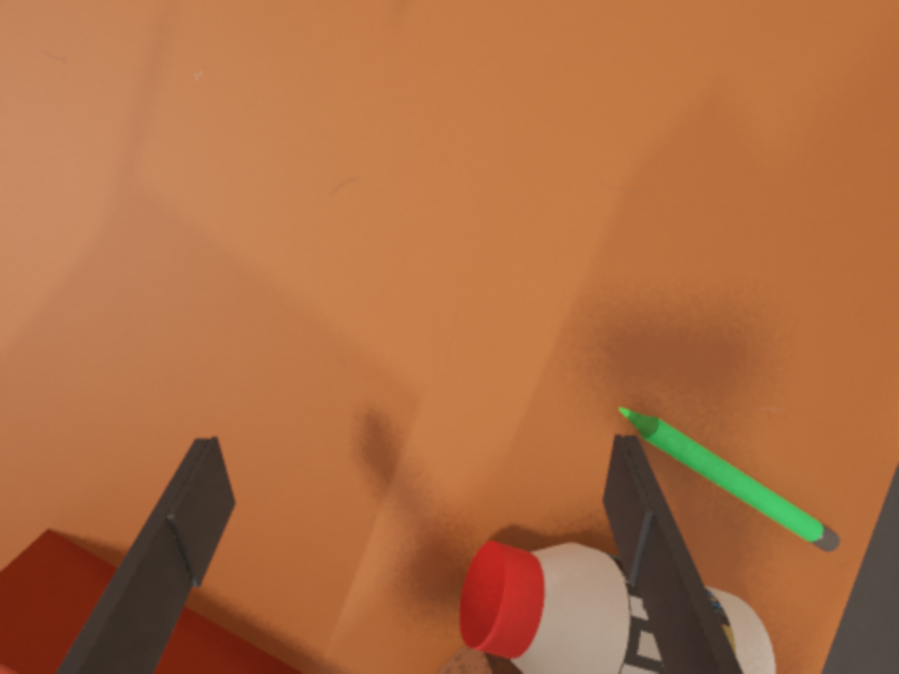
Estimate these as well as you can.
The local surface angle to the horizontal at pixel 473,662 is 90 degrees.
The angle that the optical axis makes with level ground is 77 degrees.
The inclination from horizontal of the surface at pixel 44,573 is 90 degrees.
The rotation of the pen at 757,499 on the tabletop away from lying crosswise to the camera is 32 degrees.
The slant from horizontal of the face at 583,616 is 40 degrees.
